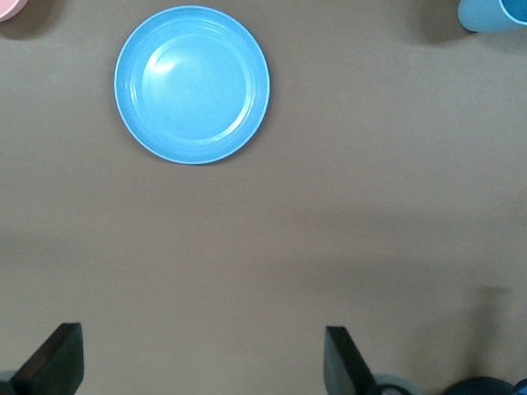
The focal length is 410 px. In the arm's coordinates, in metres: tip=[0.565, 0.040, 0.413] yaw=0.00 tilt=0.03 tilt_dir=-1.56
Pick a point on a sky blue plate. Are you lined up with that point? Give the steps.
Sky blue plate: at (192, 83)
Where the gripper would land: (223, 184)
Error right in the picture ≈ -0.040 m
Error up in the picture ≈ 0.136 m
Picture right, in the arm's axes = (cos(yaw), sin(yaw)) = (cos(0.00), sin(0.00)) = (1.000, 0.000)
Picture up, in the arm's axes = (-sin(yaw), cos(yaw)) = (0.000, 1.000)
Move = error right × picture right + error up × picture up = -0.040 × (1.000, 0.000) + 0.136 × (0.000, 1.000) = (-0.040, 0.136) m
Target = tip + move = (0.565, 0.040) + (-0.040, 0.136) = (0.525, 0.176) m
Distance to move = √((-0.040)² + 0.136²) = 0.142 m
Lined up (within 0.02 m)? 0.142 ≥ 0.02, so no
